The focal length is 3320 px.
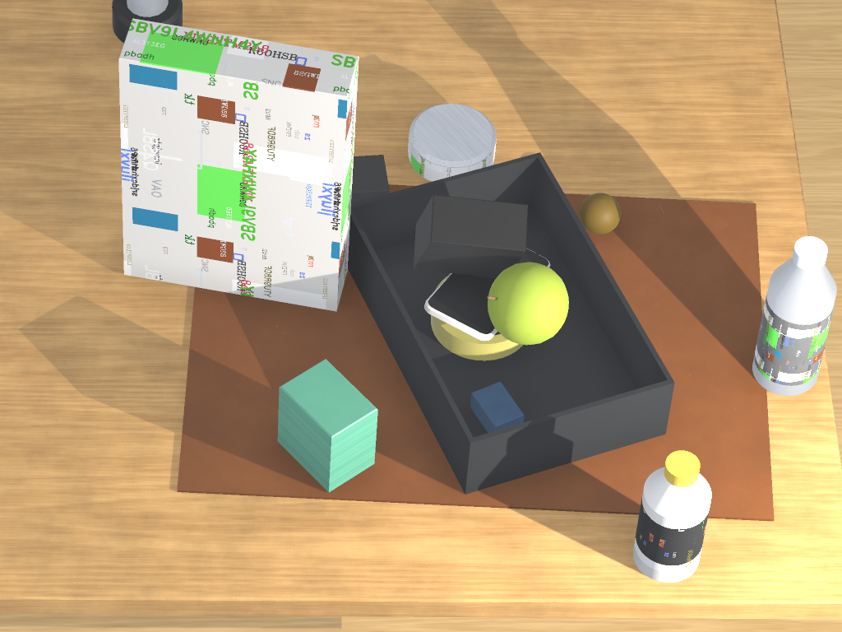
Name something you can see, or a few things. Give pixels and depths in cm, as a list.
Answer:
- box (237, 163): 298.5 cm

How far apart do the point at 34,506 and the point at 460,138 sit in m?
0.578

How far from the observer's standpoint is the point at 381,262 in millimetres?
3154

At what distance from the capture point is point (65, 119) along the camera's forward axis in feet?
10.698

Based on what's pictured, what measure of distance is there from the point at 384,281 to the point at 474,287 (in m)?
0.089

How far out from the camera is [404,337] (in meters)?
3.035

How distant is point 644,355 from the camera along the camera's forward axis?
302.5 cm

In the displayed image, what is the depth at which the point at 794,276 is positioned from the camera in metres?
2.979

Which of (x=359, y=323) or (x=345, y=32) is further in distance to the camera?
(x=345, y=32)

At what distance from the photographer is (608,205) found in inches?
124.77

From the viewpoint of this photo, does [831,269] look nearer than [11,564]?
No

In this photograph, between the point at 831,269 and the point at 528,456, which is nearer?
the point at 528,456

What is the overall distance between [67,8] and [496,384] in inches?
25.71

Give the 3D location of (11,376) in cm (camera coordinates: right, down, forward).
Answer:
(-37.6, 5.5, 304.9)

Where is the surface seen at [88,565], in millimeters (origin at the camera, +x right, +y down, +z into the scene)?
(-292, 219, 2916)

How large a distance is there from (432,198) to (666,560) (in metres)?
0.393

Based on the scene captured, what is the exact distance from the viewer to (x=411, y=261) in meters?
3.157

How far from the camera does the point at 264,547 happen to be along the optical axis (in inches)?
115.69
